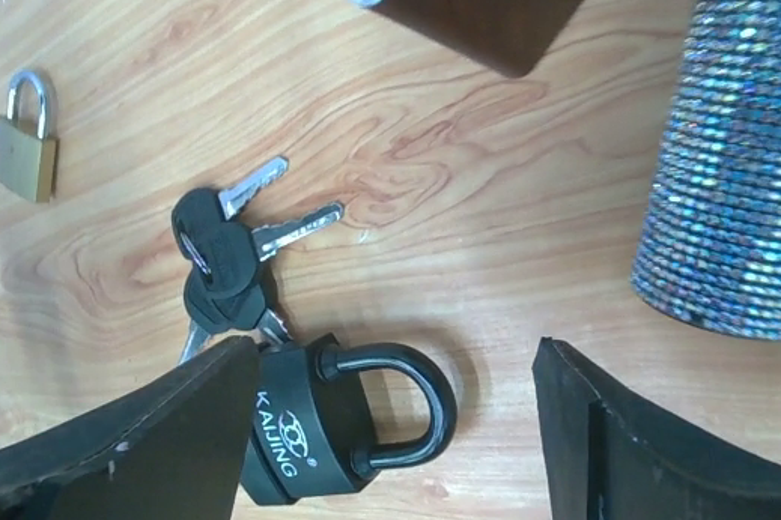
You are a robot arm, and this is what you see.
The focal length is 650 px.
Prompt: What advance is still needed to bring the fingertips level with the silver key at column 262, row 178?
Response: Approximately 93 millimeters

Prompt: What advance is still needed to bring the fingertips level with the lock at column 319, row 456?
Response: Approximately 7 millimeters

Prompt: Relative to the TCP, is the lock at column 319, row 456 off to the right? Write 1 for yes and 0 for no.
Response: 0

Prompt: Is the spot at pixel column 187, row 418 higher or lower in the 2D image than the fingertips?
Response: Lower

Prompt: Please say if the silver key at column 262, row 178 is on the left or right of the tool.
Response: Left

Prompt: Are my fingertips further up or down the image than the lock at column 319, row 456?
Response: Up

